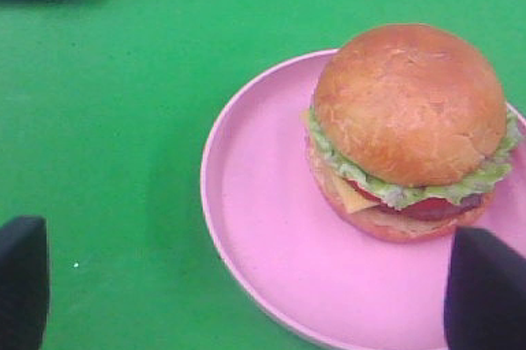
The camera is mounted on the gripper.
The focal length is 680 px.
1. I need to center on the burger at x=408, y=123. Shift left or right? Return JSON.
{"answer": "right"}
2. Along the line the hand is pointing, how far ahead of the fingertips does the burger at x=408, y=123 lie (cm)? Return JSON.
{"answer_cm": 19.3}
3. what is distance of the pink plate at x=262, y=200 to the camera
Report lengths in cm. Return JSON.
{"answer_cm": 40.0}
